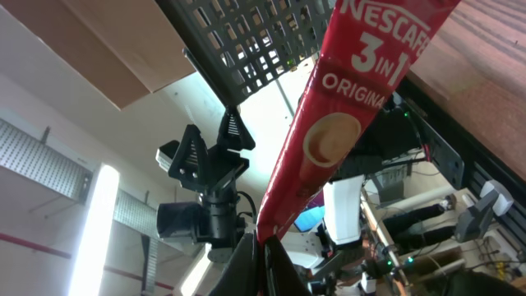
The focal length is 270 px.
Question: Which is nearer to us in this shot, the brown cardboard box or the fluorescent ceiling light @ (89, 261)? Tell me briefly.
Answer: Going with the brown cardboard box.

